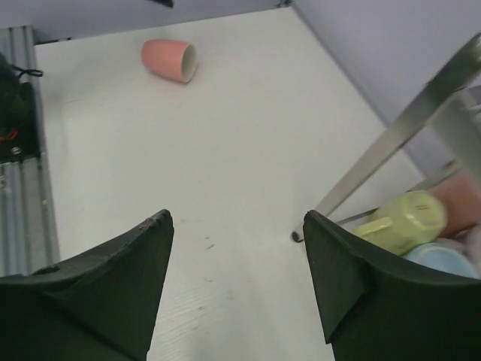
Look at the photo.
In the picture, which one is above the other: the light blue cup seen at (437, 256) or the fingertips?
the fingertips

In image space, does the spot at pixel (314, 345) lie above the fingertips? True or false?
false

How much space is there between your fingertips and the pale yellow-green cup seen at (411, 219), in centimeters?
approximately 33.2 centimeters

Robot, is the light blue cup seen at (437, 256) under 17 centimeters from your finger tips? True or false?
false

